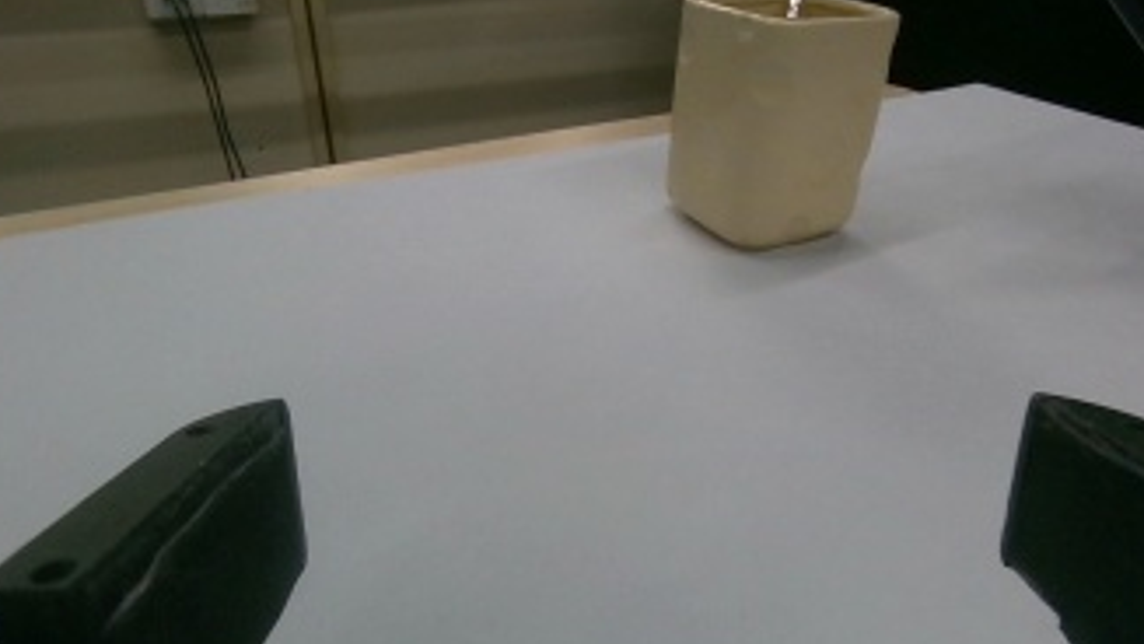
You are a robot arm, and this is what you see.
Question: Could you tell me whether the cup would fit into a gap 1.8 in wide?
Options: Yes | No
Answer: No

Question: Camera distance of the cup?
Options: 6 in | 13 in
Answer: 13 in

